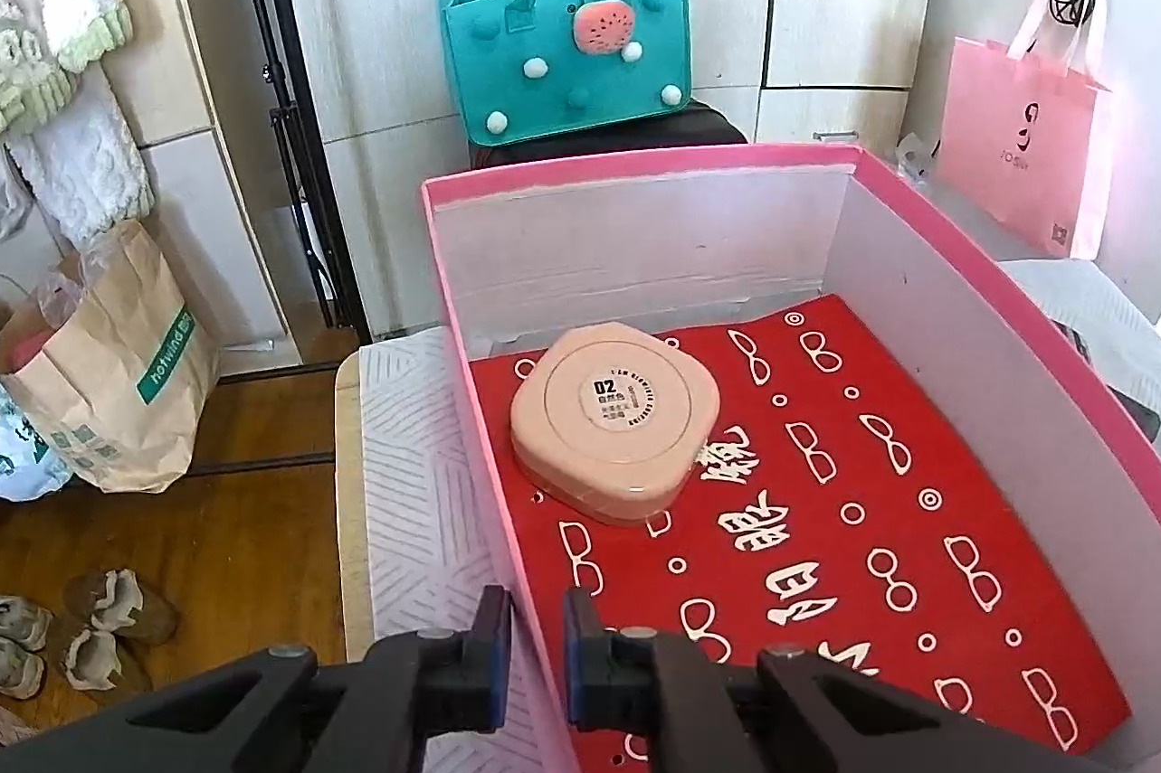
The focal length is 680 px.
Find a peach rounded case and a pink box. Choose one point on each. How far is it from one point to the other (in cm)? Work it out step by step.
Peach rounded case: pixel (612, 419), depth ≈ 25.8 cm
Pink box: pixel (657, 240), depth ≈ 28.8 cm
Gap across the image ≈ 8.5 cm
Depth gap = 28.8 − 25.8 = 3.0 cm
Straight-line distance = √(gap across the image² + depth gap²) = √(8.5² + 3.0²) = 9.0 cm
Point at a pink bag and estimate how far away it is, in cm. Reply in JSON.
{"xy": [1024, 126], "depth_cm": 70.5}
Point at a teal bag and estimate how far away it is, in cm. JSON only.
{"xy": [572, 40], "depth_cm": 68.6}
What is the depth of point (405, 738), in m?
0.071
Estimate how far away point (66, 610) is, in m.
0.959
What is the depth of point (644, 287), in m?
0.305
